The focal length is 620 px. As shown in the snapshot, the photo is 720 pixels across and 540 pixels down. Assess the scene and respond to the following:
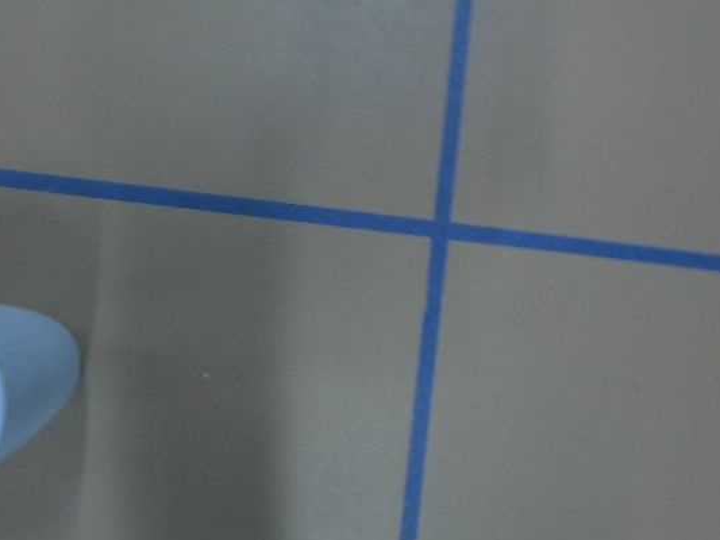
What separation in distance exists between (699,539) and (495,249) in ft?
0.701

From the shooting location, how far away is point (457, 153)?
361 mm

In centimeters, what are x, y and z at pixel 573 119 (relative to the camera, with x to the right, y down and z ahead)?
(12.6, -8.9, 36.2)

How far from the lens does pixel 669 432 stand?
36.6cm

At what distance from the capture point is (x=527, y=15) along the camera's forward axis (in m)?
0.360

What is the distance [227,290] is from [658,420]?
265 millimetres

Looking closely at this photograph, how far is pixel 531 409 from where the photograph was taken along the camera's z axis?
36.5cm

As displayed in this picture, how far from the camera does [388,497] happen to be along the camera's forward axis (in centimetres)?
36.5

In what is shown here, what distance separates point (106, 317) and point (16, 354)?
0.077m

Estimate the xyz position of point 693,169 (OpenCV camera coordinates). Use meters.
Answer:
(0.199, -0.060, 0.363)

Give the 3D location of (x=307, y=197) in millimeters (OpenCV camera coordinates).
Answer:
(-30, -42, 360)

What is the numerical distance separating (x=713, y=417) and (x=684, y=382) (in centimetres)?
2.8

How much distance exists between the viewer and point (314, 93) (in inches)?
14.13

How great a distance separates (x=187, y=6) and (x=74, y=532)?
12.08 inches

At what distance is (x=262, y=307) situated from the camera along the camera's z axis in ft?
1.185

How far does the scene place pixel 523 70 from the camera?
0.361 meters

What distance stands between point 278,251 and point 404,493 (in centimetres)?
15.8

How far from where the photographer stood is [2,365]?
10.44 inches
